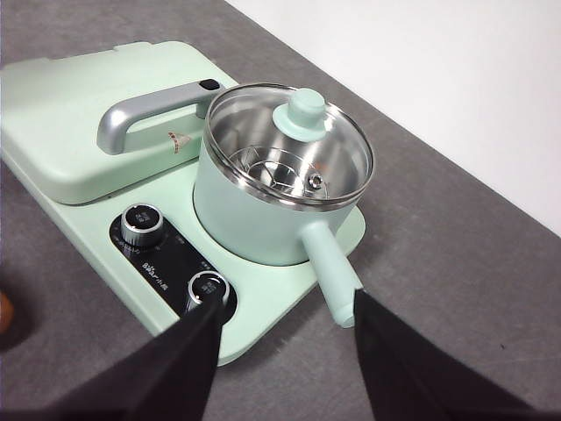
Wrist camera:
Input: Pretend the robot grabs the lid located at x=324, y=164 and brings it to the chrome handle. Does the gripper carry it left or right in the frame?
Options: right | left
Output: left
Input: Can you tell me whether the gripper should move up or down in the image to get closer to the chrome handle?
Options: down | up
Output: up
